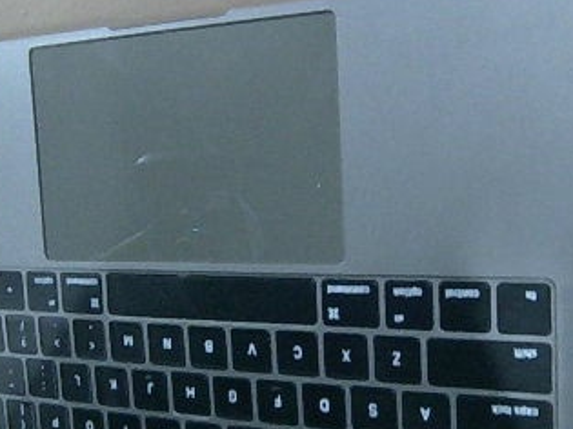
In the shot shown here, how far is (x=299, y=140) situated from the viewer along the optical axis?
11.51 inches

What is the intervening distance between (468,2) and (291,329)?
0.126 meters

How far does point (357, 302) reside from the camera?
0.286 meters

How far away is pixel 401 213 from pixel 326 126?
4.0 cm

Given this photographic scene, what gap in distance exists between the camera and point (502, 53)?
25.6 centimetres

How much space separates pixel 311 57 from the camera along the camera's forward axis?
288 millimetres

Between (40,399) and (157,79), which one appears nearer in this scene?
(157,79)

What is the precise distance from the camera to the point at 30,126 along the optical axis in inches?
13.91

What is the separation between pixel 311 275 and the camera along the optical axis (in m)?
0.294

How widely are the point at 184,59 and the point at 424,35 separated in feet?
0.304

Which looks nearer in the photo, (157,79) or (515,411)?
(515,411)

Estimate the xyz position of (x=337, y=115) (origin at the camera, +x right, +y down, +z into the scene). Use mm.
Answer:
(17, -33, 285)

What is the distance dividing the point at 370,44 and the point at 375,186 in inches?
1.83

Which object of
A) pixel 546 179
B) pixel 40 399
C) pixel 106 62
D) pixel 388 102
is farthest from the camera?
pixel 40 399

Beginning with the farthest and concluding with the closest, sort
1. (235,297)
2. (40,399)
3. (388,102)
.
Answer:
(40,399)
(235,297)
(388,102)

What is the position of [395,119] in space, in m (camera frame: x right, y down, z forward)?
(0.036, -0.031, 0.275)

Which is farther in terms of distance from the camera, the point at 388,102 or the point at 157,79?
the point at 157,79

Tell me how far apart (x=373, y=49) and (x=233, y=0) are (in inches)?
2.45

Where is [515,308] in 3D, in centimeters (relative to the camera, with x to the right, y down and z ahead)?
(7.2, 2.9, 25.9)

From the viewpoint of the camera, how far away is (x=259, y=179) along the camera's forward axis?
0.301 metres

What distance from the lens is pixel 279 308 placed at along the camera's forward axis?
301 millimetres

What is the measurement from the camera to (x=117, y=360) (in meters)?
0.339

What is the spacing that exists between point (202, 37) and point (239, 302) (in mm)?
97
